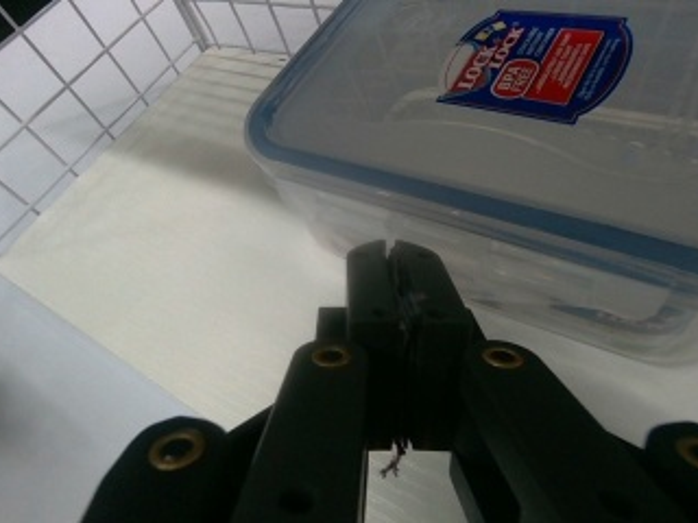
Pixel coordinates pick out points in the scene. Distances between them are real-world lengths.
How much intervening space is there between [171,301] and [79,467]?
63 millimetres

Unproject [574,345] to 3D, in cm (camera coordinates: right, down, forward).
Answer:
(5.0, 1.8, 10.5)

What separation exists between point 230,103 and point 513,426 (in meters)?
0.198

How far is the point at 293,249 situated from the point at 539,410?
4.44 inches

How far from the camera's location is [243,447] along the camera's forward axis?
6.1 cm

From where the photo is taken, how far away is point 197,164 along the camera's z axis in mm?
200

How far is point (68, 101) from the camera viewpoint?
0.955ft

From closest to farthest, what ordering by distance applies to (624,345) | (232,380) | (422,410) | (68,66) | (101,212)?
(422,410), (624,345), (232,380), (101,212), (68,66)

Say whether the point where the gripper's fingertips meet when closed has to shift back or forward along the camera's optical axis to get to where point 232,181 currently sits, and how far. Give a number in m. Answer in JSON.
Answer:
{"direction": "forward", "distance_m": 0.075}

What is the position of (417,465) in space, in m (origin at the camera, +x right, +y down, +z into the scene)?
(0.015, 0.044, 0.103)

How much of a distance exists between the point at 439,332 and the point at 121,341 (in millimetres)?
131

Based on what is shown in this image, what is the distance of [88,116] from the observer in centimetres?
27.5

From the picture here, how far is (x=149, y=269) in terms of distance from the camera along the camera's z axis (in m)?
0.177

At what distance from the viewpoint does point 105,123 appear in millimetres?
265

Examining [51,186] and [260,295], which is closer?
[260,295]

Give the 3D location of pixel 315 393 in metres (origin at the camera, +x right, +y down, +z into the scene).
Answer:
(-0.004, 0.017, 0.063)

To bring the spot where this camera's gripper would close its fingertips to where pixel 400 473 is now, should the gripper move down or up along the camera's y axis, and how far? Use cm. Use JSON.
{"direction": "down", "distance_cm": 4.0}

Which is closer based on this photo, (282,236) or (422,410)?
(422,410)

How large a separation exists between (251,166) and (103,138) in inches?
4.82

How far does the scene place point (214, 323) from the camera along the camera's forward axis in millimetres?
156

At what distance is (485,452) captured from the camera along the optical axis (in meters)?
0.069

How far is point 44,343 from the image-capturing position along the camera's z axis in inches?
7.54

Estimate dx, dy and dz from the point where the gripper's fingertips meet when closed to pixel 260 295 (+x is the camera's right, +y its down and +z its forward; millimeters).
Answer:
(-36, 5, 44)

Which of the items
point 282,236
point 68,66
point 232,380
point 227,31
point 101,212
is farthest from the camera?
point 68,66

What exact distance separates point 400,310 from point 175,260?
0.394 ft

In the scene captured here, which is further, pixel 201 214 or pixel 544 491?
pixel 201 214

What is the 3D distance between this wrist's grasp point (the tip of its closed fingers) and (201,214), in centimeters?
9.9
